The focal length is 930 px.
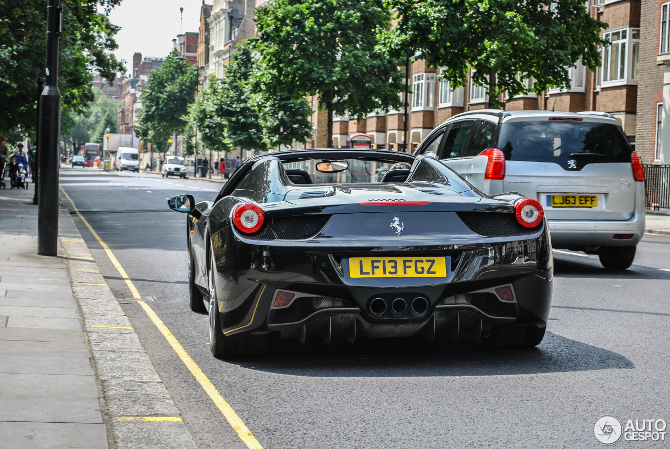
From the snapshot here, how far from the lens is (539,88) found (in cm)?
2977

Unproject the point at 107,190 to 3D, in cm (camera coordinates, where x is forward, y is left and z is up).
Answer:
(3812, 932, 137)

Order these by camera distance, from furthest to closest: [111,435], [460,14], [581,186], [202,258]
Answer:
[460,14], [581,186], [202,258], [111,435]

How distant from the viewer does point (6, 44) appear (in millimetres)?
24047

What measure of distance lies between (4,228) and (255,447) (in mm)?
12993

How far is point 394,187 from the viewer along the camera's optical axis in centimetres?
598

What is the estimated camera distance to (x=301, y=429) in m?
4.30

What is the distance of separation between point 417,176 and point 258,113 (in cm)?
5699

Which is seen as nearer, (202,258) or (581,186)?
(202,258)

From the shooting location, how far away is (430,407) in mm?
4664

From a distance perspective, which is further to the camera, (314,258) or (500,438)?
(314,258)

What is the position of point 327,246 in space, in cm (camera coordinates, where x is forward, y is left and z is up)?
(526, 4, -12)

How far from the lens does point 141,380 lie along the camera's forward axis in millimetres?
5180

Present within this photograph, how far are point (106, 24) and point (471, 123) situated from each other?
2337 centimetres

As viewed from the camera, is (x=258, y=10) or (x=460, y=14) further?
(x=258, y=10)

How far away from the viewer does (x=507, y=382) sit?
204 inches

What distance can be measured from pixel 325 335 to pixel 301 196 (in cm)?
84

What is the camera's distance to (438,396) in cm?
489

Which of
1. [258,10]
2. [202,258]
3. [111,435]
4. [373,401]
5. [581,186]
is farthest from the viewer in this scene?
[258,10]

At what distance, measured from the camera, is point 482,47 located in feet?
91.6

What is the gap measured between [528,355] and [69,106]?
4105cm

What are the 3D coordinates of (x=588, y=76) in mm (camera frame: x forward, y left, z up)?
(37469, -10165, 5929)

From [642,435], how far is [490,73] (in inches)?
1010
